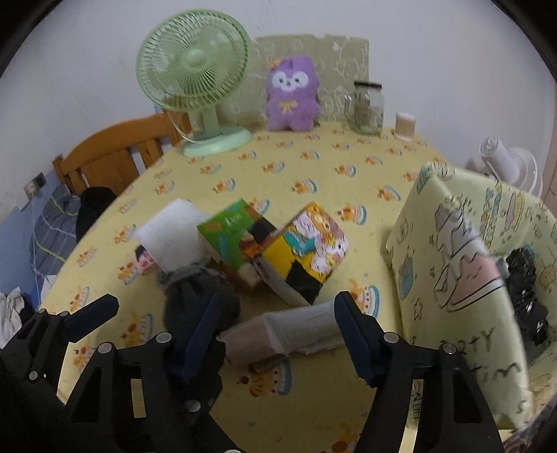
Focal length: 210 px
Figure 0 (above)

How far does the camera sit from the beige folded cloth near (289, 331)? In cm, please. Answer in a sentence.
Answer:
Along the camera's viewing axis, the beige folded cloth near (289, 331) is 12.8 centimetres out.
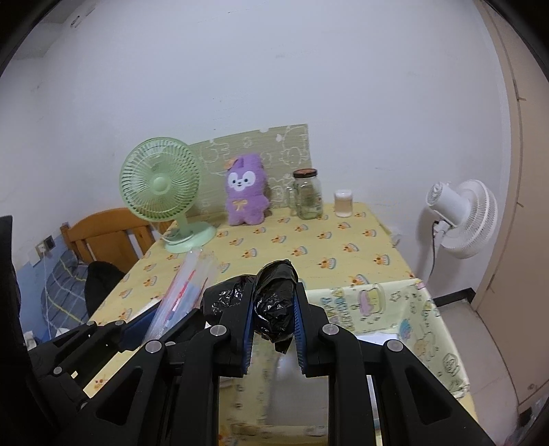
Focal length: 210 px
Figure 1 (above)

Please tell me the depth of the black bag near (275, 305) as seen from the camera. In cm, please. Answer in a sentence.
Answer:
The black bag near (275, 305) lies at roughly 9.9 centimetres from the camera.
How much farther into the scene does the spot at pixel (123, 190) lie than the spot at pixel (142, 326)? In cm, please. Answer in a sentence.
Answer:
Taking the spot at pixel (142, 326) as the reference, the spot at pixel (123, 190) is farther away by 30.1 centimetres.
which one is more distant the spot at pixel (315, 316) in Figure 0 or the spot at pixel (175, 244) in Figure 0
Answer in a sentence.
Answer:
Ranking the spot at pixel (315, 316) in Figure 0 and the spot at pixel (175, 244) in Figure 0 by depth, the farther comes out as the spot at pixel (175, 244) in Figure 0.
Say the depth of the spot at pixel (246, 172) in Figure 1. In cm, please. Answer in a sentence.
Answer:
The distance between the lens and the spot at pixel (246, 172) in Figure 1 is 62.2 centimetres.
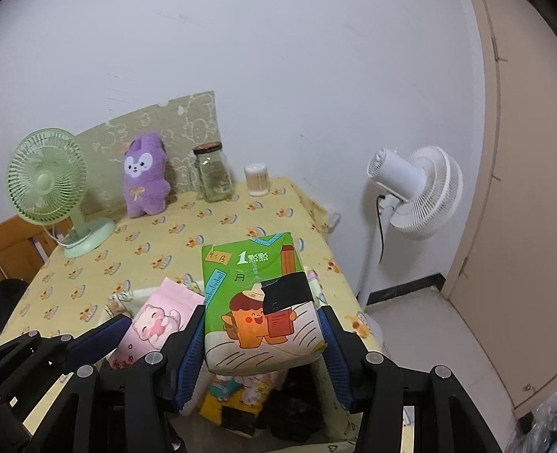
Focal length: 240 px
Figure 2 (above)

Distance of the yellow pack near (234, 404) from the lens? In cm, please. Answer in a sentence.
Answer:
From where the picture was taken, the yellow pack near (234, 404) is about 13.7 centimetres away.
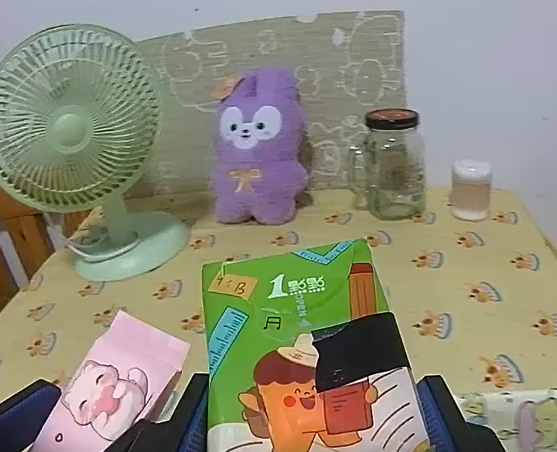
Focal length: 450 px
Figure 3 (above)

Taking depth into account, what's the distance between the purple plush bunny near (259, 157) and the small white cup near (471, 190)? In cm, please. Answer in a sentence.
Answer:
As the crow flies, the purple plush bunny near (259, 157) to the small white cup near (471, 190) is 28.5 centimetres.
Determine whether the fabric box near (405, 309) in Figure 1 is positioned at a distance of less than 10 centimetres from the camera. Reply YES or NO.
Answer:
NO.
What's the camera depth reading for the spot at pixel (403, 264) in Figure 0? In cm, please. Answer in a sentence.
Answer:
The depth of the spot at pixel (403, 264) in Figure 0 is 14.0 centimetres.
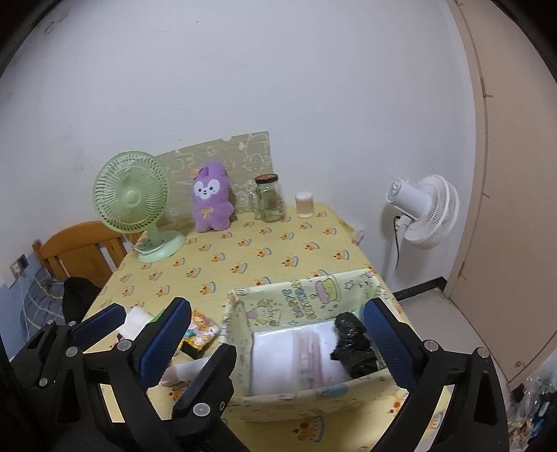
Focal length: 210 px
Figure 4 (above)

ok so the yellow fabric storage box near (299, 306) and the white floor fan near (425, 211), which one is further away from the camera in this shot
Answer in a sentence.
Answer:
Seen from the camera, of the yellow fabric storage box near (299, 306) and the white floor fan near (425, 211) the further one is the white floor fan.
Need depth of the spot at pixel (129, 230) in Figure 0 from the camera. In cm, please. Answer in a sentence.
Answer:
The estimated depth of the spot at pixel (129, 230) in Figure 0 from the camera is 25.2 centimetres.
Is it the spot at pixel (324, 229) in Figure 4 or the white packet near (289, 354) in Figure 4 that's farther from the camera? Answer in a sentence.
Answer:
For the spot at pixel (324, 229) in Figure 4 versus the white packet near (289, 354) in Figure 4, the deeper object is the spot at pixel (324, 229) in Figure 4.
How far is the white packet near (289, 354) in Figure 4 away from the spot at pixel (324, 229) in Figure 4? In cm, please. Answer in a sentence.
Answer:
The white packet near (289, 354) in Figure 4 and the spot at pixel (324, 229) in Figure 4 are 39.2 centimetres apart.
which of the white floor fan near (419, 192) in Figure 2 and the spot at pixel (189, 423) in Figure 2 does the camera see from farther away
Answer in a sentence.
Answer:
Of the white floor fan near (419, 192) in Figure 2 and the spot at pixel (189, 423) in Figure 2, the more distant from the viewpoint is the white floor fan near (419, 192) in Figure 2.
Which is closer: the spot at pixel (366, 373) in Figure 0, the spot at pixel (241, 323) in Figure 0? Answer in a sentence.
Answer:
In the depth comparison of the spot at pixel (366, 373) in Figure 0 and the spot at pixel (241, 323) in Figure 0, the closer one is the spot at pixel (366, 373) in Figure 0.
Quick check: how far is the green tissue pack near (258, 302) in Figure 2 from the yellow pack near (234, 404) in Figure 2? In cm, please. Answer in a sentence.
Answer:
The real-world distance between the green tissue pack near (258, 302) in Figure 2 and the yellow pack near (234, 404) in Figure 2 is approximately 9.9 centimetres.
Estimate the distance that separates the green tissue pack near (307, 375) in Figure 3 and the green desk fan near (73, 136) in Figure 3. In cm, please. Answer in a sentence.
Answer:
The Euclidean distance from the green tissue pack near (307, 375) in Figure 3 to the green desk fan near (73, 136) in Figure 3 measures 41.9 centimetres.
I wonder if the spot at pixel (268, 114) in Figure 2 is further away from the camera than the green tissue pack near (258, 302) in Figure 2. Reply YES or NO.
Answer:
YES.
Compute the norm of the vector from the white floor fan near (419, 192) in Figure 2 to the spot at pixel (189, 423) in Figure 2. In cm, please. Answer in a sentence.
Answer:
The direct distance between the white floor fan near (419, 192) in Figure 2 and the spot at pixel (189, 423) in Figure 2 works out to 68.4 centimetres.
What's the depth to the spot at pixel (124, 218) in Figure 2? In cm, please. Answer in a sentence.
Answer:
Seen from the camera, the spot at pixel (124, 218) in Figure 2 lies at a depth of 57.9 centimetres.
